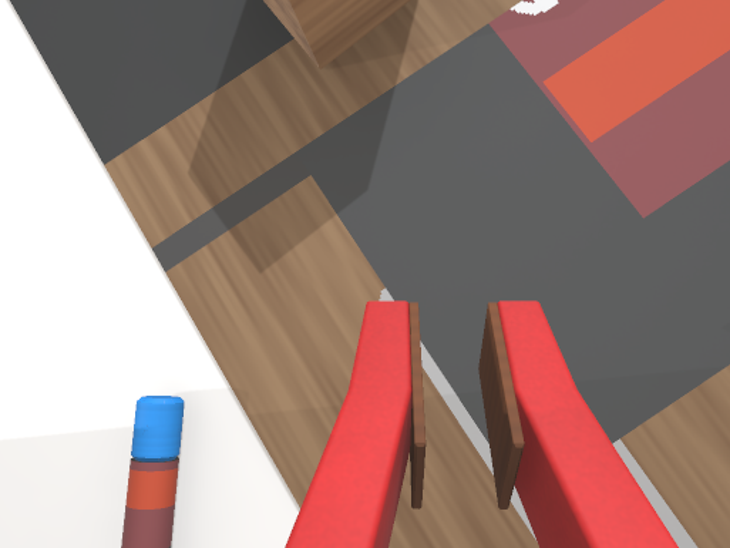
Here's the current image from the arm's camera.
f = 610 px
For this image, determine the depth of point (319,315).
~14.6 cm.
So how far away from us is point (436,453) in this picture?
~13.8 cm.
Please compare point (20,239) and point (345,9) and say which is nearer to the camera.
Point (345,9).
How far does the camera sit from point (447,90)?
~14.9 cm.
